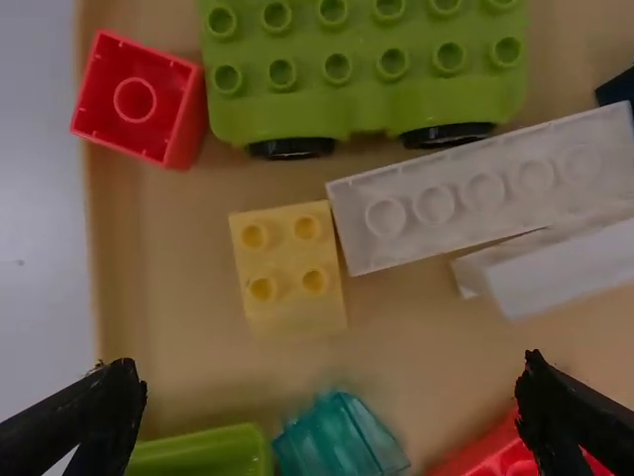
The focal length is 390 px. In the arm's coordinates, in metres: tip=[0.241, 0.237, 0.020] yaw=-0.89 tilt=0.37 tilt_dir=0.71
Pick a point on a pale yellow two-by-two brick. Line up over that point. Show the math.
Pale yellow two-by-two brick: pixel (289, 267)
Going straight down, the gripper lands at: (328, 337)
Offset right in the image ≈ -0.013 m
Offset up in the image ≈ 0.024 m
Image right, in the arm's axes = (cos(yaw), sin(yaw)) = (cos(-0.89), sin(-0.89)) = (0.629, -0.777)
Image up, in the arm's axes = (-sin(yaw), cos(yaw)) = (0.777, 0.629)
Move = offset right × image right + offset up × image up = -0.013 × (0.629, -0.777) + 0.024 × (0.777, 0.629) = (0.010, 0.025) m
Target = tip + move = (0.241, 0.237) + (0.010, 0.025) = (0.251, 0.262) m
Length of the move = √(0.010² + 0.025²) = 0.027 m
Lined up before the move (within 0.02 m)? 0.027 ≥ 0.02, so no
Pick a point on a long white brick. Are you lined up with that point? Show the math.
Long white brick: pixel (475, 187)
Going straight down, the gripper lands at: (328, 337)
Offset right in the image ≈ 0.048 m
Offset up in the image ≈ 0.048 m
Image right, in the arm's axes = (cos(yaw), sin(yaw)) = (cos(-0.89), sin(-0.89)) = (0.629, -0.777)
Image up, in the arm's axes = (-sin(yaw), cos(yaw)) = (0.777, 0.629)
Move = offset right × image right + offset up × image up = 0.048 × (0.629, -0.777) + 0.048 × (0.777, 0.629) = (0.067, -0.007) m
Target = tip + move = (0.241, 0.237) + (0.067, -0.007) = (0.308, 0.230) m
Length of the move = √(0.067² + (-0.007)²) = 0.067 m
Lined up (within 0.02 m)? 0.067 ≥ 0.02, so no
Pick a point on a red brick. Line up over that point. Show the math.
Red brick: pixel (139, 100)
Going straight down, the gripper lands at: (328, 337)
Offset right in the image ≈ -0.061 m
Offset up in the image ≈ 0.078 m
Image right, in the arm's axes = (cos(yaw), sin(yaw)) = (cos(-0.89), sin(-0.89)) = (0.629, -0.777)
Image up, in the arm's axes = (-sin(yaw), cos(yaw)) = (0.777, 0.629)
Move = offset right × image right + offset up × image up = -0.061 × (0.629, -0.777) + 0.078 × (0.777, 0.629) = (0.022, 0.096) m
Target = tip + move = (0.241, 0.237) + (0.022, 0.096) = (0.263, 0.333) m
Length of the move = √(0.022² + 0.096²) = 0.098 m
Lined up before the move (within 0.02 m)? 0.098 ≥ 0.02, so no
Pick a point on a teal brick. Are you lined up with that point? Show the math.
Teal brick: pixel (343, 436)
Going straight down, the gripper lands at: (328, 337)
Offset right in the image ≈ 0.005 m
Offset up in the image ≈ -0.040 m
Image right, in the arm's axes = (cos(yaw), sin(yaw)) = (cos(-0.89), sin(-0.89)) = (0.629, -0.777)
Image up, in the arm's axes = (-sin(yaw), cos(yaw)) = (0.777, 0.629)
Move = offset right × image right + offset up × image up = 0.005 × (0.629, -0.777) + (-0.040) × (0.777, 0.629) = (-0.028, -0.029) m
Target = tip + move = (0.241, 0.237) + (-0.028, -0.029) = (0.213, 0.208) m
Length of the move = √((-0.028)² + (-0.029)²) = 0.040 m
Lined up (within 0.02 m)? 0.040 ≥ 0.02, so no
